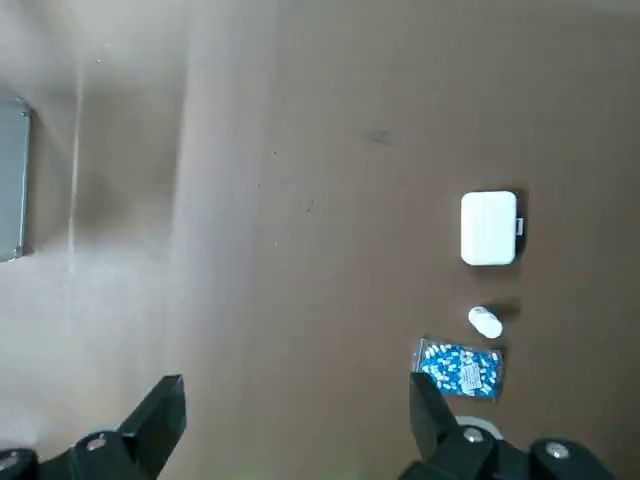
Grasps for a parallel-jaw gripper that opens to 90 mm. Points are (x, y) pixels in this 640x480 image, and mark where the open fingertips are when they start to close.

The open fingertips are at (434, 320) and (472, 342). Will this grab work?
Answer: No

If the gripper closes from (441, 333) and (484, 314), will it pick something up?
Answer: No

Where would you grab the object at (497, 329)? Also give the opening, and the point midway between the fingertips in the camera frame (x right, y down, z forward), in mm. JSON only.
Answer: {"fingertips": [[472, 333], [496, 309]], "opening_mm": 52, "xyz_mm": [249, 122, 590]}

